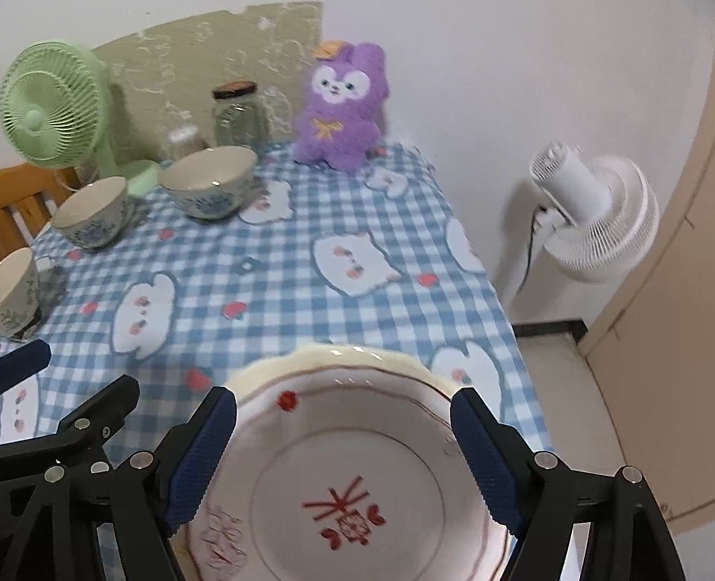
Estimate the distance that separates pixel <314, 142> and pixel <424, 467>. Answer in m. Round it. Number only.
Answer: 0.46
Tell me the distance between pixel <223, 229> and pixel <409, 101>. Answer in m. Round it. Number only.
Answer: 0.41
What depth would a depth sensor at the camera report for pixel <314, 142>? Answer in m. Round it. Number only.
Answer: 0.47
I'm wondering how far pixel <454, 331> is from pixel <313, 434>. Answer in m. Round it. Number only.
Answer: 0.16
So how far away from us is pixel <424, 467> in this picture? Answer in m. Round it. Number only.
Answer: 0.18
